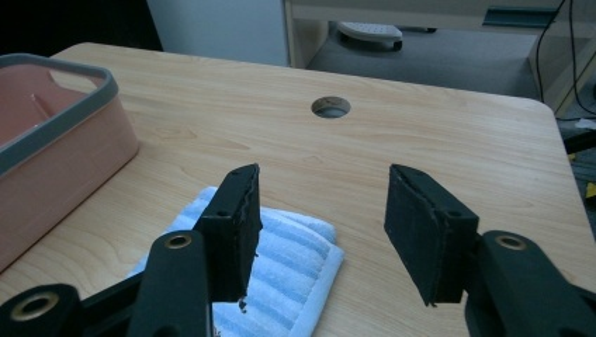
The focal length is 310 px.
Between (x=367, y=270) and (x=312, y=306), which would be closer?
(x=312, y=306)

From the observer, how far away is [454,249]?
0.069m

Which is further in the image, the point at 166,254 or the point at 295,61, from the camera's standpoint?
the point at 295,61

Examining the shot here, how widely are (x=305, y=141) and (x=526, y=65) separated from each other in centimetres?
171.7

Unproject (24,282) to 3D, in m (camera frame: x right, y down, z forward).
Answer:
(-0.216, 0.091, 0.241)

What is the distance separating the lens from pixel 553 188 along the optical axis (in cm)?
27.1

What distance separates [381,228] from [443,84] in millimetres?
1421

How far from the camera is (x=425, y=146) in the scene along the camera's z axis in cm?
32.1

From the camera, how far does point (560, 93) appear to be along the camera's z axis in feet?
3.912

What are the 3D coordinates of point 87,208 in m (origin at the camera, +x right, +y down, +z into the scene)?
(-0.201, 0.039, 0.292)

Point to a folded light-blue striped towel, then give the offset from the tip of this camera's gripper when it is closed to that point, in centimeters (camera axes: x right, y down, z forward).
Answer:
[281, 274], offset (-2.0, 6.9, 10.3)

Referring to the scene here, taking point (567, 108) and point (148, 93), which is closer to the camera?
point (148, 93)

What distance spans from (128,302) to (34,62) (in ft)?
1.367

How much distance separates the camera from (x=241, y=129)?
0.363 m

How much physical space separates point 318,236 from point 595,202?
3.786 feet

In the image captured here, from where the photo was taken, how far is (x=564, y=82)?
1155 mm

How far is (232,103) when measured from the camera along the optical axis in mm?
405

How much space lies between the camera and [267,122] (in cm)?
36.9
